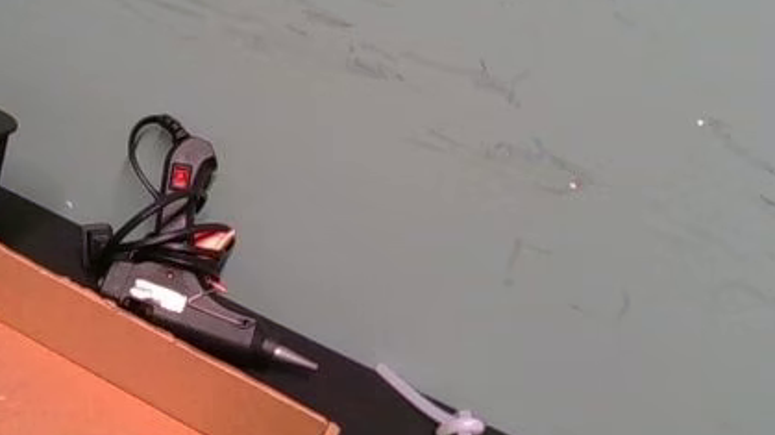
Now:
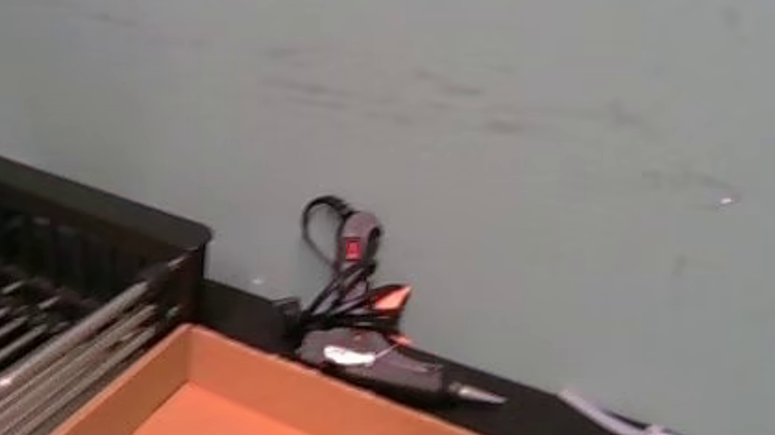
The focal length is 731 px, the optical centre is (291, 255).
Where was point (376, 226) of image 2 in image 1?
[211, 156]
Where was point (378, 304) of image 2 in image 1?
[199, 243]
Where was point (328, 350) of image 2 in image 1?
[134, 287]
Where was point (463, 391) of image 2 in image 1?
[276, 351]
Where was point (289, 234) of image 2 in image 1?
[114, 159]
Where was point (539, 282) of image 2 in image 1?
[374, 246]
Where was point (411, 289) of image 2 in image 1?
[236, 235]
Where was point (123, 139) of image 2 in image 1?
out of view
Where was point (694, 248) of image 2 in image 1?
[532, 232]
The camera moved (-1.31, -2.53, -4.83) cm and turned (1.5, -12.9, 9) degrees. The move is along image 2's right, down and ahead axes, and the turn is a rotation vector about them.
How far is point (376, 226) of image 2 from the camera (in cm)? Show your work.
Match in image 1: (211, 156)
Lens distortion: small
Corrected for the turn = (211, 156) rotated by (-1.5, 12.9, -9) degrees = (363, 176)
Shift in y = 176 - 226 = -50 px
Pixels from centre = 176 - 255 = -79 px
Depth = (focal length · move down - pixels from centre · move ahead) / shift = (731 · (-2.53) - (-79) · (-4.83)) / (-50) = (-1849.43 - 381.57) / (-50) = -2231 / (-50) = 44.6 cm
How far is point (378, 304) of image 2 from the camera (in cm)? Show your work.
Match in image 1: (199, 243)
Lens distortion: small
Corrected for the turn = (199, 243) rotated by (-1.5, 12.9, -9) degrees = (364, 264)
Shift in y = 264 - 304 = -40 px
Pixels from centre = 264 - 255 = 9 px
Depth = (focal length · move down - pixels from centre · move ahead) / shift = (731 · (-2.53) - 9 · (-4.83)) / (-40) = (-1849.43 - (-43.47)) / (-40) = -1805.96 / (-40) = 45.1 cm
